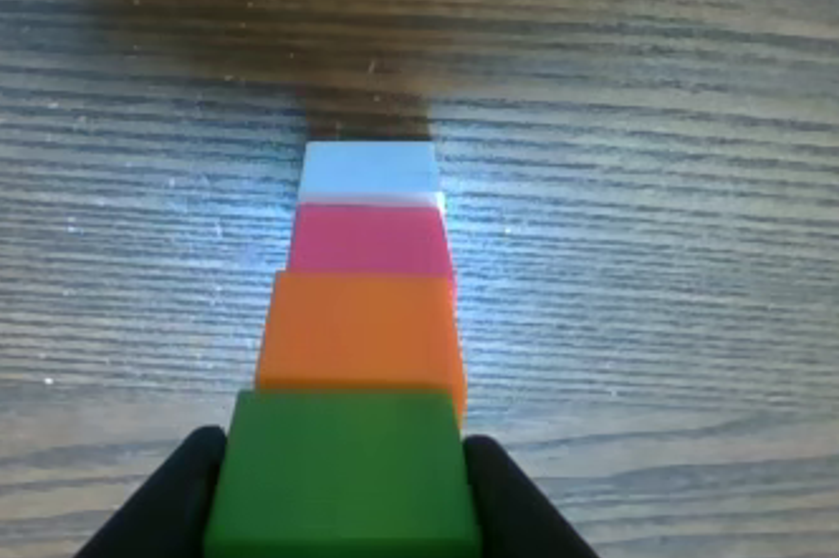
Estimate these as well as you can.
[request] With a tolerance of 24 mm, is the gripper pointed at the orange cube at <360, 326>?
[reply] yes
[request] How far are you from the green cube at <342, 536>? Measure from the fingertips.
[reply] My estimate: 22 mm.
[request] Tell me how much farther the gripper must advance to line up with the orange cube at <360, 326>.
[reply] 16 mm along the approach axis.
